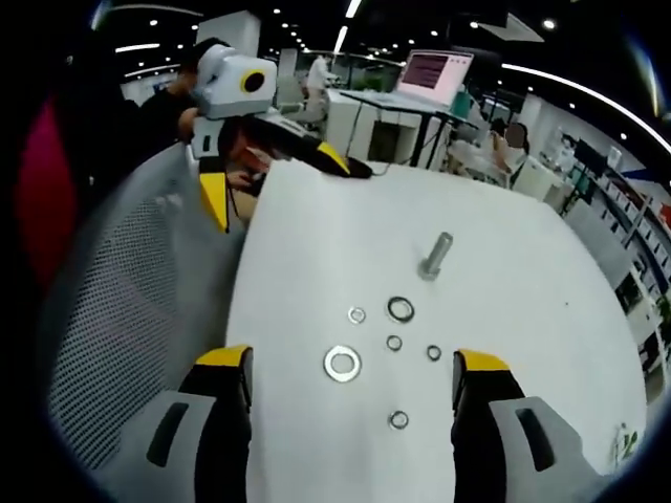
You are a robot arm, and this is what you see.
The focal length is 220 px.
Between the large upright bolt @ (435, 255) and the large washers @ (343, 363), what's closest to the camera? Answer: the large washers
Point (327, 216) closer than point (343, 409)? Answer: no
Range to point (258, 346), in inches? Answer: I'd say 7.6in.
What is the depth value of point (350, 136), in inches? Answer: The depth is 73.9in.
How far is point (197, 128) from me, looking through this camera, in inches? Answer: 6.2in, roughly.
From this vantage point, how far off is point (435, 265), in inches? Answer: Somewhere near 10.5in.
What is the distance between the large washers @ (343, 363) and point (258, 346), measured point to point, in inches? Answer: Close to 3.3in.
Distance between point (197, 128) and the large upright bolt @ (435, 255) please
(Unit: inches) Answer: It's about 12.0in.
